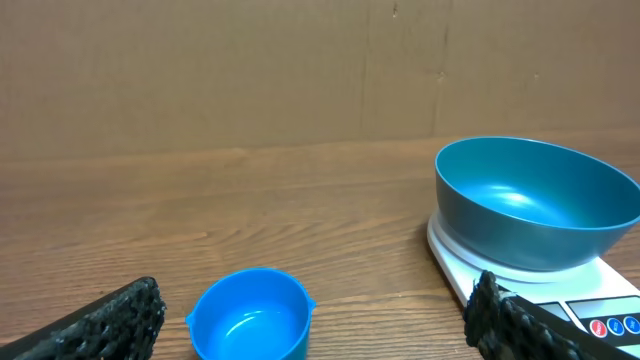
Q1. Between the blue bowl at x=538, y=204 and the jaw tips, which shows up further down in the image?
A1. The jaw tips.

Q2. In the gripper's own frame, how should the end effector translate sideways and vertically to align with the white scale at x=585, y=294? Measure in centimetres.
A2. Right 23 cm, then down 14 cm.

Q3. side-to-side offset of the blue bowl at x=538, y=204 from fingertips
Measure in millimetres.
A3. Right 240 mm.

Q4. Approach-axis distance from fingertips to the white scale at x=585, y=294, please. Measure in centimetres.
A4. 14 cm.

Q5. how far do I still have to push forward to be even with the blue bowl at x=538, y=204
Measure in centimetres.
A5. 24 cm.

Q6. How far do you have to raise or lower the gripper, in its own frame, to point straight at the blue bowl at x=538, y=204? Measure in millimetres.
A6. Down 108 mm.

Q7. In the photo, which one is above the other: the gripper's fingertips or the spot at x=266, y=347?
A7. The gripper's fingertips.

